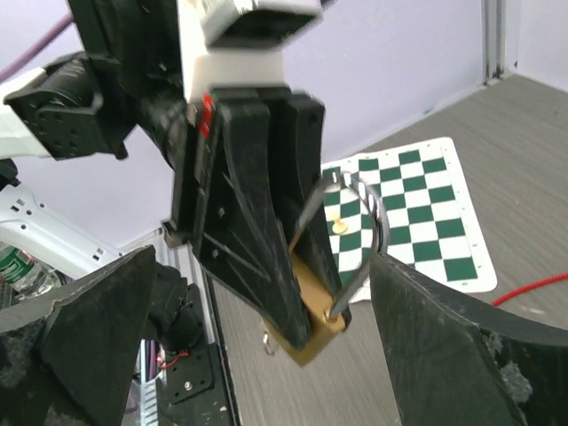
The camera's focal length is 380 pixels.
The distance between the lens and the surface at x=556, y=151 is 606 mm.
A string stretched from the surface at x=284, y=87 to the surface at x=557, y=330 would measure 159 mm.
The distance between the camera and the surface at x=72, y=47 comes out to 579 mm.
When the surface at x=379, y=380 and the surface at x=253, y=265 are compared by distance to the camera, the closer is the surface at x=253, y=265.
